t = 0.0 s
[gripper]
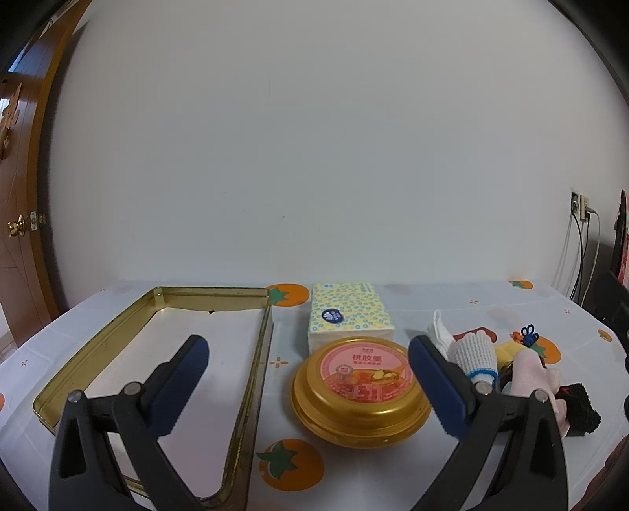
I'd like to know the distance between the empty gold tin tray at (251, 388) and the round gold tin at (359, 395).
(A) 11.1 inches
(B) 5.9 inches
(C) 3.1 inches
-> C
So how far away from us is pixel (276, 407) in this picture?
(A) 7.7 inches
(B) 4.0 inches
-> A
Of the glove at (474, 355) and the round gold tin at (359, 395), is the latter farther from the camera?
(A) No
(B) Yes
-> A
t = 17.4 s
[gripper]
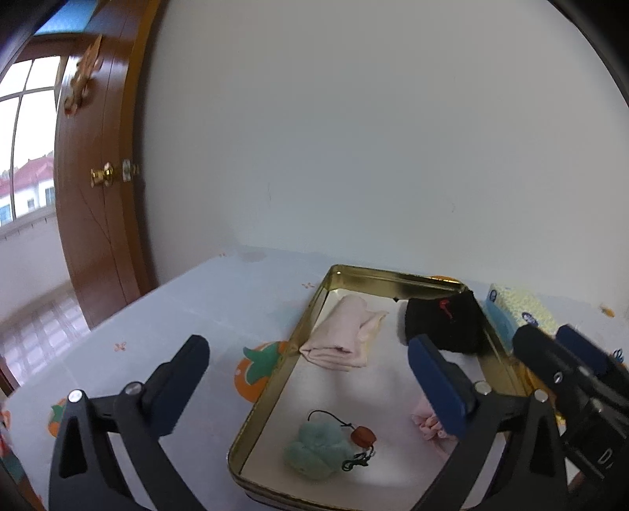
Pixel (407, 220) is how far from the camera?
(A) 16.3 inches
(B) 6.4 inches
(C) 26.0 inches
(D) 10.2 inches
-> A
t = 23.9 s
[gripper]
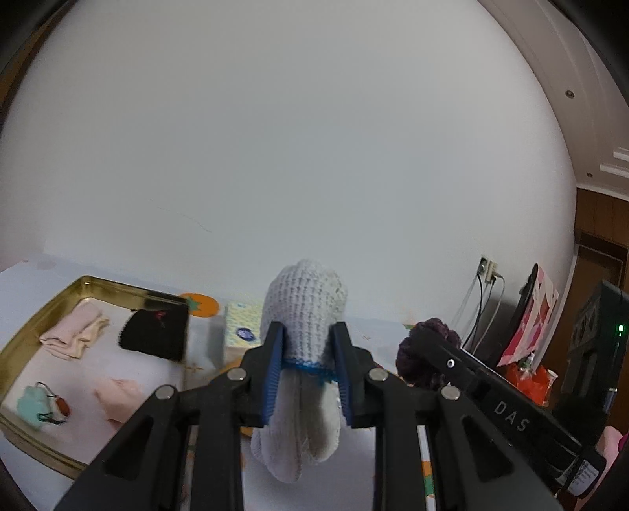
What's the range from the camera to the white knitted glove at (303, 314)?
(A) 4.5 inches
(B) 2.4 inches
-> A
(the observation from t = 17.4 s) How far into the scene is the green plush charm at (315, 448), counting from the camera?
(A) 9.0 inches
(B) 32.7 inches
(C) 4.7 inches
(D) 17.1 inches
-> C
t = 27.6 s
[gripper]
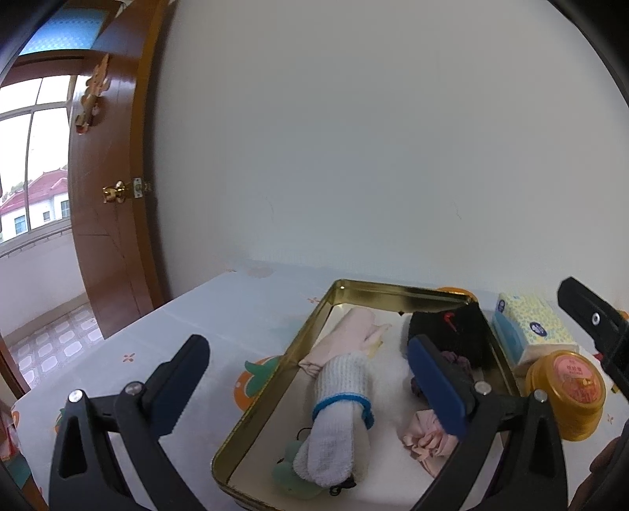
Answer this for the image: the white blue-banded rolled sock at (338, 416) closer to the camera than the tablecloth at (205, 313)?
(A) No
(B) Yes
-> B
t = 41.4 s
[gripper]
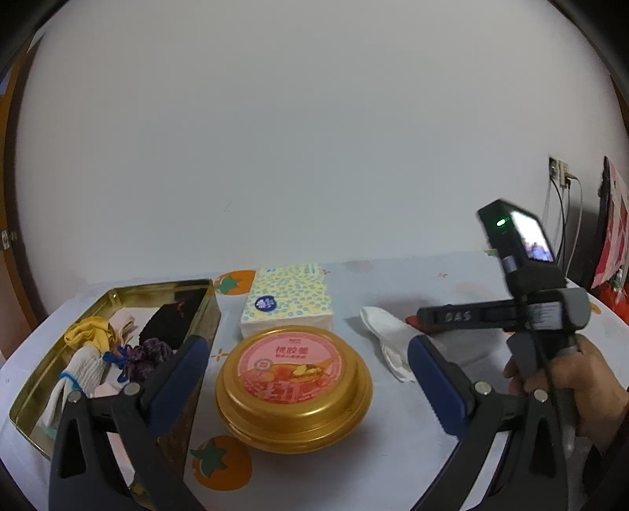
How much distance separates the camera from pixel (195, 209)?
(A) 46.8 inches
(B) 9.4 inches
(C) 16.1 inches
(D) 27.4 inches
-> C
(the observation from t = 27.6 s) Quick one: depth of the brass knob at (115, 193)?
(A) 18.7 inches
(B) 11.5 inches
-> A
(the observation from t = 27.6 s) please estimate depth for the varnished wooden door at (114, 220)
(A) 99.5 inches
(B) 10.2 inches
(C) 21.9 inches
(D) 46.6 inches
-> C
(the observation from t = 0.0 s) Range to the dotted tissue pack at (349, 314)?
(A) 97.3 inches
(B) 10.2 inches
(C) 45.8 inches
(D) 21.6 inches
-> B
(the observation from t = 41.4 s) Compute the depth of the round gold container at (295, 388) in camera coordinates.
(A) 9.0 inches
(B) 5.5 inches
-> B
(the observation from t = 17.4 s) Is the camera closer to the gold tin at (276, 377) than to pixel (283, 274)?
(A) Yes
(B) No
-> A
